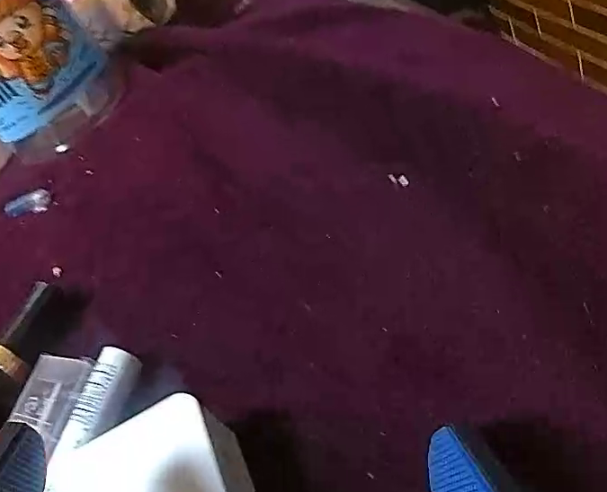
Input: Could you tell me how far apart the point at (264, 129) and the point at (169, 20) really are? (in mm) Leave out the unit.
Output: 223
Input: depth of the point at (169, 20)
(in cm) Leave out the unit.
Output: 40.9
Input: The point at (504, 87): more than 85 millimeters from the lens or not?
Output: yes
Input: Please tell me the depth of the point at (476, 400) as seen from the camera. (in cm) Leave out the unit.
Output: 13.3
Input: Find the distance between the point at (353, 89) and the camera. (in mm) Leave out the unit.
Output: 215
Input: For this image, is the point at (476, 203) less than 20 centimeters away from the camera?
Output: yes
